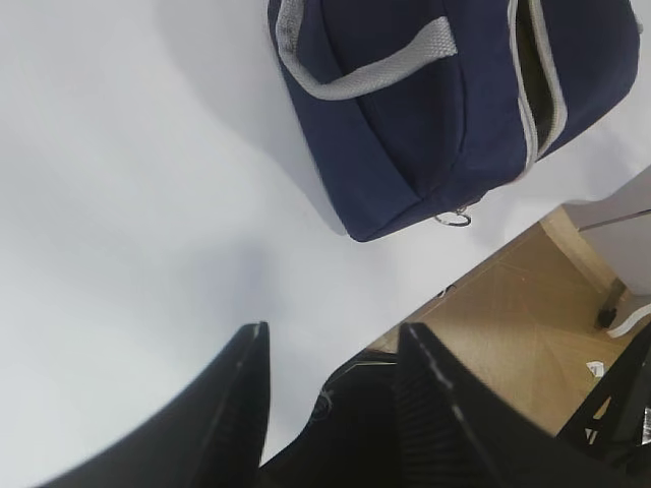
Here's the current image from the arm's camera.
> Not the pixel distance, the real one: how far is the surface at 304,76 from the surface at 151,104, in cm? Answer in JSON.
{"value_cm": 15.1}
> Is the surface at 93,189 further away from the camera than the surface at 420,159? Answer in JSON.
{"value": true}
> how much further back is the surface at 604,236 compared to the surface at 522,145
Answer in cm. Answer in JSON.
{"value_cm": 114.6}
